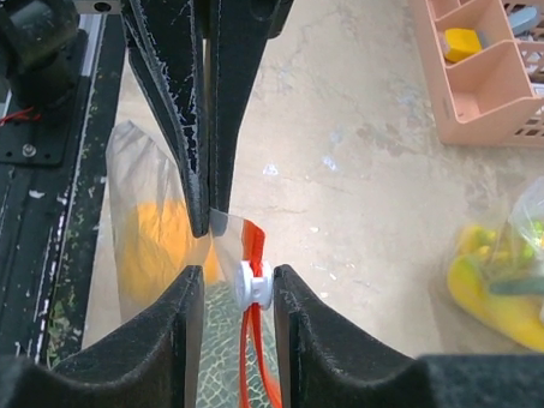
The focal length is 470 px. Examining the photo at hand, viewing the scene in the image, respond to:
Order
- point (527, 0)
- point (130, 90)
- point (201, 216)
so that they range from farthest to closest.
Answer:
point (527, 0)
point (130, 90)
point (201, 216)

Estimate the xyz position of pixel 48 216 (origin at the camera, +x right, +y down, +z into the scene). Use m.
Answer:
(-0.230, 0.013, 0.471)

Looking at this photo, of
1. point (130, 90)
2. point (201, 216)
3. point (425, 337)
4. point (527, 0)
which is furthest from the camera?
point (527, 0)

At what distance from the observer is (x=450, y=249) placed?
52.1cm

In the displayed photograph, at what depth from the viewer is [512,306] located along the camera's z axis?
412 mm

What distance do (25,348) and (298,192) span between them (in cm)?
31.5

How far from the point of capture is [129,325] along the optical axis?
3.64 inches

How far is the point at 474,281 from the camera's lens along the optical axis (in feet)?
1.397

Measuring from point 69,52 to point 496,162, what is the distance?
53.2 centimetres

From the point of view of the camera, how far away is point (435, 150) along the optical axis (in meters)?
0.582

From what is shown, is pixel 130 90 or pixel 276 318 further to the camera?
pixel 130 90

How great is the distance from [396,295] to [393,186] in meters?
0.131

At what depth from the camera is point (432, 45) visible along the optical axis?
0.619 m

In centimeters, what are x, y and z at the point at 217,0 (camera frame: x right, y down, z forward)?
(-1.4, -5.3, 12.4)

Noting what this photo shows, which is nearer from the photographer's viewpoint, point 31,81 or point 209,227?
point 209,227

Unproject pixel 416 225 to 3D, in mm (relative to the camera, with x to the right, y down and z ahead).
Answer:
(158, 24, 530)

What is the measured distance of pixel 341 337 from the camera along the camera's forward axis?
0.287ft

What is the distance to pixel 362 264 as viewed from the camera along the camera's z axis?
498 mm

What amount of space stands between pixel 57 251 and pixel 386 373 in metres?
0.454

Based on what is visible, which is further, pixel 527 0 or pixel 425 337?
pixel 527 0

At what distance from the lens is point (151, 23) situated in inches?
4.86

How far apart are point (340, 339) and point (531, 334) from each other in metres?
0.408
